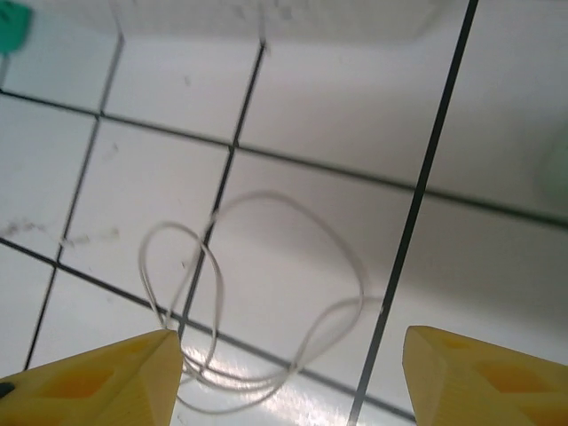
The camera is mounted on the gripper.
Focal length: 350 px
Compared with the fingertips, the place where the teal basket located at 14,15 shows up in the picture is higher.
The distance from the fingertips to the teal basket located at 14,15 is 28.9 cm.
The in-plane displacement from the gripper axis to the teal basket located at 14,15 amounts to 18.5 cm left and 8.9 cm up.
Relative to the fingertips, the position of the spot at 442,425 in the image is lower.
